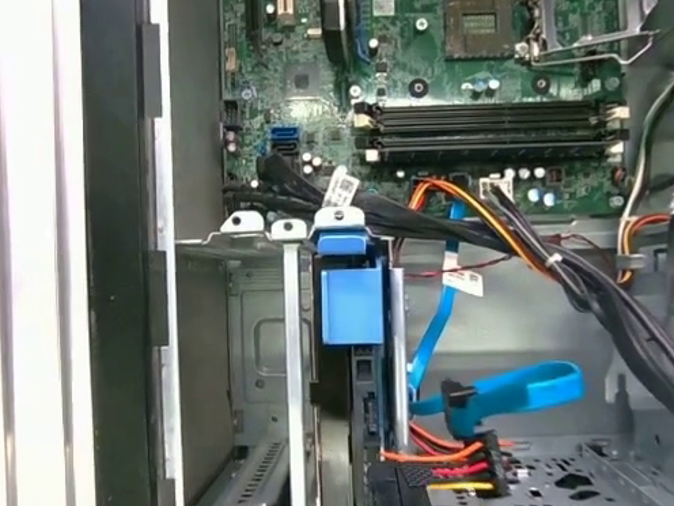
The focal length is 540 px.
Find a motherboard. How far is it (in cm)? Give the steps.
Position in the image: (382, 61)
Endpoints: (223, 81), (623, 81)
Size in pixels = 623 - 223 = 400 px
True size ~ 24.3 cm
Distance from the camera = focal length * true size / size in pixels = 540 * 24.3 / 400 = 32.8 cm
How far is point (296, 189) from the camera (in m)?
0.271
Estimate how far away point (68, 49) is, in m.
0.353
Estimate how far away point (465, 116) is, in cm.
32.1
